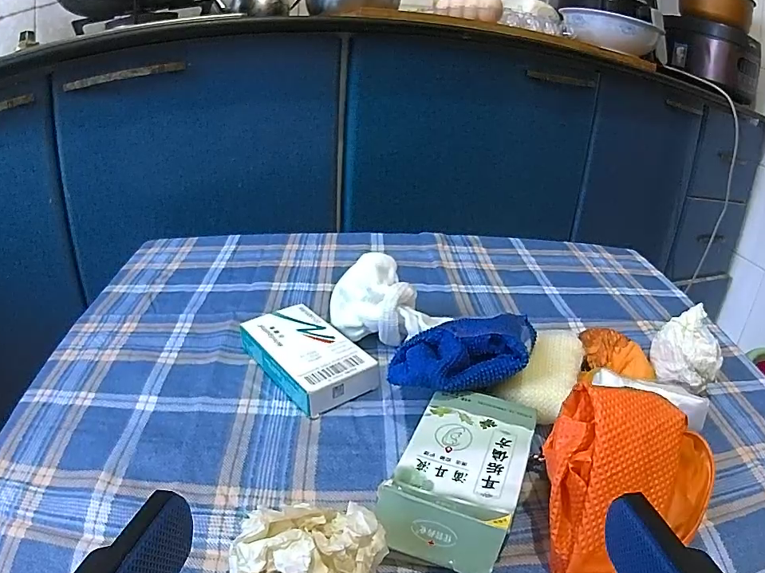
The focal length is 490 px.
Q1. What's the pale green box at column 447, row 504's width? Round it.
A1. Approx. 0.06 m

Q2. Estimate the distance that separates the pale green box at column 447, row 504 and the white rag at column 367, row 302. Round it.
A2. Approx. 0.16 m

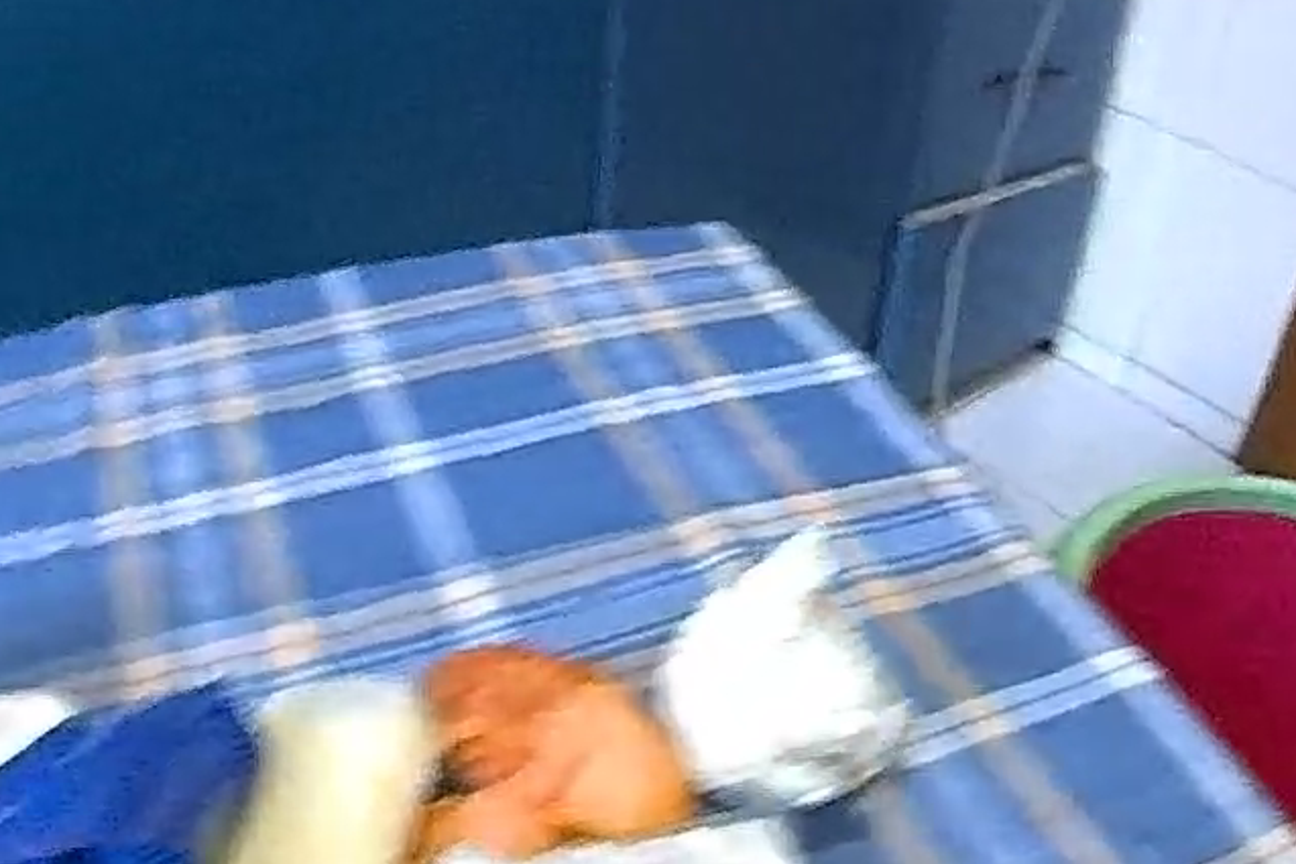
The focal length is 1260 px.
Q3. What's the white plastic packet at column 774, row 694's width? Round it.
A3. Approx. 0.05 m

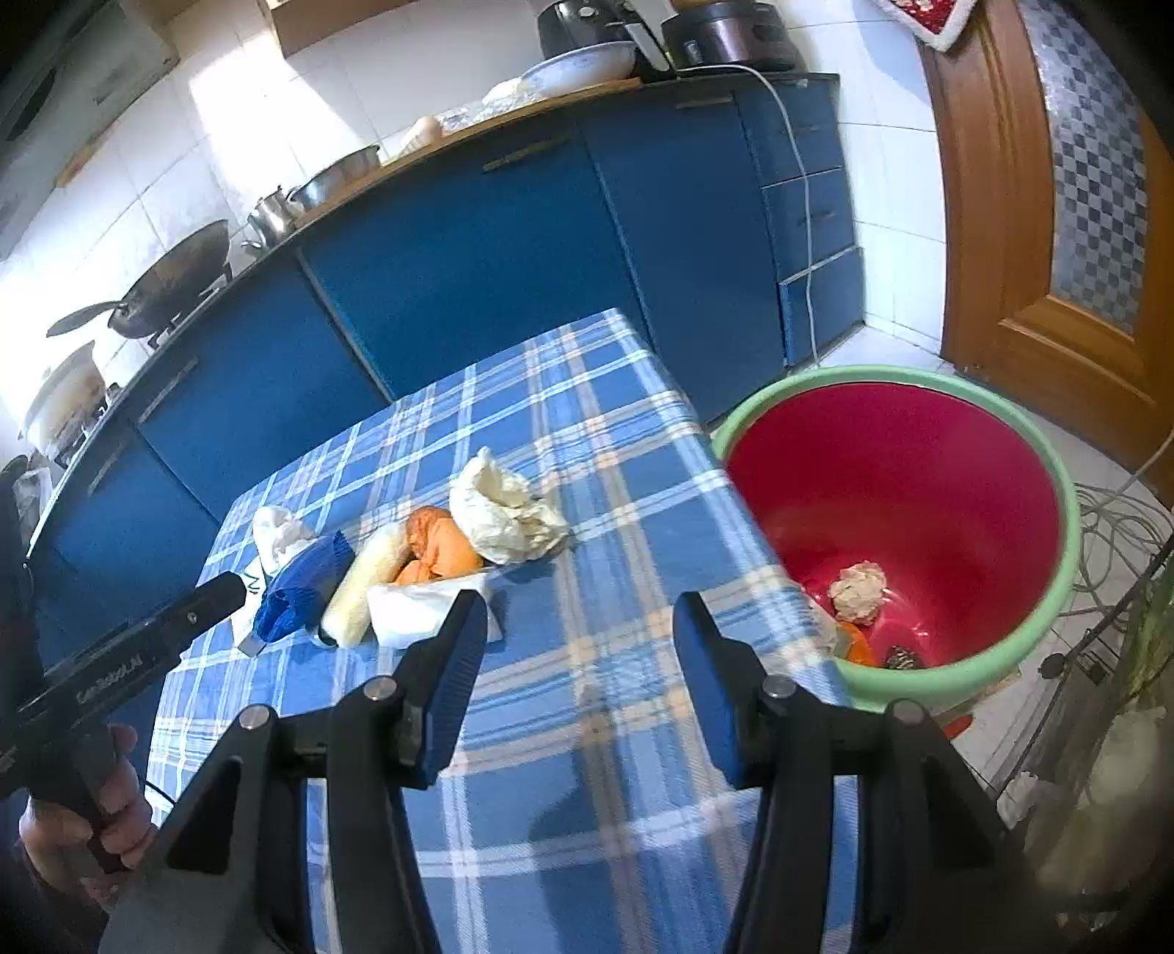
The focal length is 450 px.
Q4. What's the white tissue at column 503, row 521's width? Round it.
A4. Approx. 0.04 m

